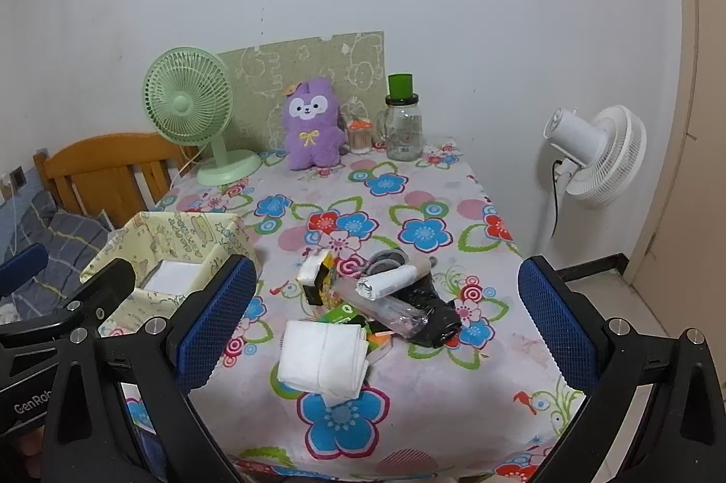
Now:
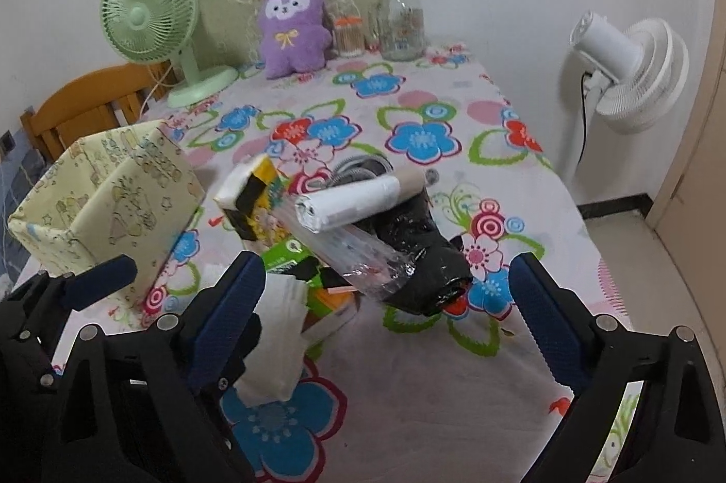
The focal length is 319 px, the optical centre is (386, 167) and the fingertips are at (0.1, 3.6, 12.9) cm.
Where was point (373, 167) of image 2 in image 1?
[396, 258]
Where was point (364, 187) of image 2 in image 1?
[397, 273]
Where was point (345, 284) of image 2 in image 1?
[386, 330]
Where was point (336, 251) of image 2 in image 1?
[382, 310]
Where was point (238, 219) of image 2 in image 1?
[313, 292]
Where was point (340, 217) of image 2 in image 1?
[386, 291]
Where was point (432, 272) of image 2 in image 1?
[438, 321]
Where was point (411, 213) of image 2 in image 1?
[422, 287]
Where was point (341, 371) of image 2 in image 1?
[384, 383]
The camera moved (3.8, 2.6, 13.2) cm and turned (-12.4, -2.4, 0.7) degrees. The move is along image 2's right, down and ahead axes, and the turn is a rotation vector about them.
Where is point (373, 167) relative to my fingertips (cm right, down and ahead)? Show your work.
In image 1: (396, 258)
Lens distortion: small
Without the rotation = (396, 258) rotated by (12.4, 2.4, -0.7) degrees = (410, 187)
Disparity in x = 410 - 373 = 37 px
Pixels from centre = 410 - 386 = 24 px
Depth = (focal length × move right - pixels from centre × move ahead) / disparity = (319 × 3.8 - 24 × 13.2) / 37 = (1212.2 - 316.8) / 37 = 895.4 / 37 = 24.2 cm
Right of the camera = (x - centre x) × depth / focal length = (373 - 386) × 24.2 / 319 = -1.0 cm
Down from the camera = (y - centre y) × depth / focal length = (167 - 167) × 24.2 / 319 = 0.0 cm
Offset = (right, down, depth) - fingertips = (-1.0, 0.0, 24.2) - (0.1, 3.6, 12.9) = (-1.1, -3.6, 11.3) cm
Between the fingers? no
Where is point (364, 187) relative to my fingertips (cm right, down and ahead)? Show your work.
In image 1: (397, 273)
Lens distortion: small
Without the rotation = (397, 273) rotated by (12.4, 2.4, -0.7) degrees = (410, 200)
Disparity in x = 410 - 364 = 46 px
Pixels from centre = 410 - 386 = 24 px
Depth = (focal length × move right - pixels from centre × move ahead) / disparity = (319 × 3.8 - 24 × 13.2) / 46 = (1212.2 - 316.8) / 46 = 895.4 / 46 = 19.5 cm
Right of the camera = (x - centre x) × depth / focal length = (364 - 386) × 19.5 / 319 = -1.3 cm
Down from the camera = (y - centre y) × depth / focal length = (187 - 167) × 19.5 / 319 = 1.2 cm
Offset = (right, down, depth) - fingertips = (-1.3, 1.2, 19.5) - (0.1, 3.6, 12.9) = (-1.4, -2.4, 6.6) cm
Between the fingers? no
